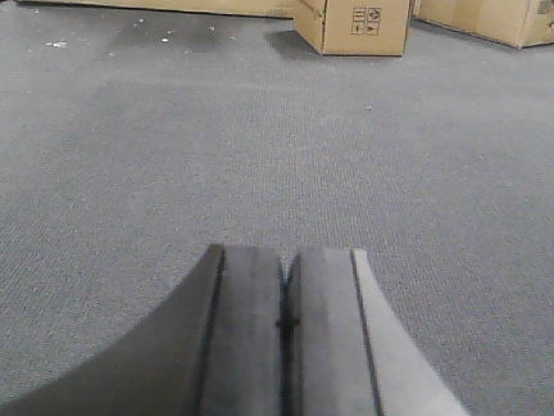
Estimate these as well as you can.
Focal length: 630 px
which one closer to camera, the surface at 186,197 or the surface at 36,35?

the surface at 186,197

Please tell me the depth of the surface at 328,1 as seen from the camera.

0.751 m

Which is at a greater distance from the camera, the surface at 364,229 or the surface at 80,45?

the surface at 80,45

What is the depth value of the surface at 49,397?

0.074 m

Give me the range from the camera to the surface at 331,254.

0.116 m

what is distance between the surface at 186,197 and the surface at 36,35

0.464 m

